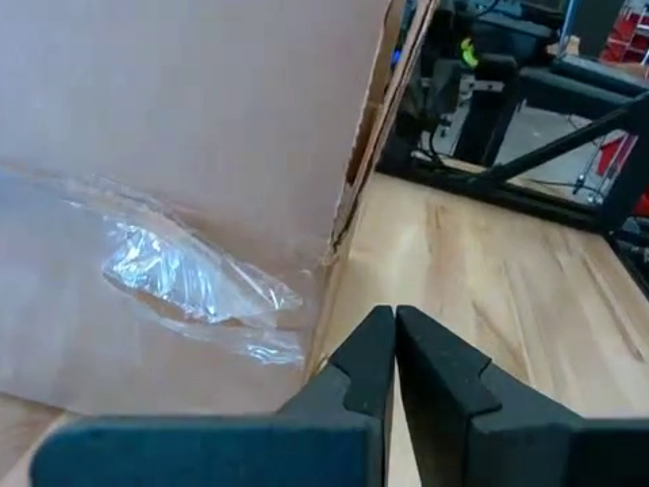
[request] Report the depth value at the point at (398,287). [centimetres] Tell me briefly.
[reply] The estimated depth of the point at (398,287) from the camera is 48.7 centimetres.
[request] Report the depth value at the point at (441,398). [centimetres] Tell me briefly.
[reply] The estimated depth of the point at (441,398) from the camera is 6.8 centimetres.
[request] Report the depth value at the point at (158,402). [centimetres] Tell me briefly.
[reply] The estimated depth of the point at (158,402) from the camera is 26.5 centimetres.
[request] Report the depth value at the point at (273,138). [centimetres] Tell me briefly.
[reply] The estimated depth of the point at (273,138) from the camera is 17.0 centimetres.
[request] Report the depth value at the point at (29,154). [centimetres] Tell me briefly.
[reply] The estimated depth of the point at (29,154) from the camera is 19.6 centimetres.
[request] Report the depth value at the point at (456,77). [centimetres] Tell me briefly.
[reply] The estimated depth of the point at (456,77) from the camera is 49.2 centimetres.
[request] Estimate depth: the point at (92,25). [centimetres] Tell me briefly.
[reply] Relative to the camera, the point at (92,25) sits at a depth of 16.5 centimetres.
